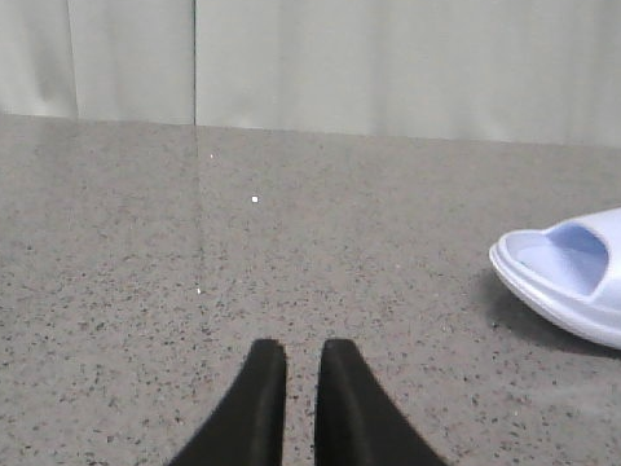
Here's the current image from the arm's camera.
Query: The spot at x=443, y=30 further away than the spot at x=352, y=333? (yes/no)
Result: Yes.
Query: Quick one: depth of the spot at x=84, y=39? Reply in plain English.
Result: The spot at x=84, y=39 appears at a camera distance of 610 mm.
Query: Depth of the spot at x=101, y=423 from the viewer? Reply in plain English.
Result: The camera is separated from the spot at x=101, y=423 by 243 mm.
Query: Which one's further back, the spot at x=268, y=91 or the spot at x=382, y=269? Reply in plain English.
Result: From the camera's viewpoint, the farther of the spot at x=268, y=91 and the spot at x=382, y=269 is the spot at x=268, y=91.
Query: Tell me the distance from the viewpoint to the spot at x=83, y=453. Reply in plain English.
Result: The spot at x=83, y=453 lies at roughly 229 mm from the camera.
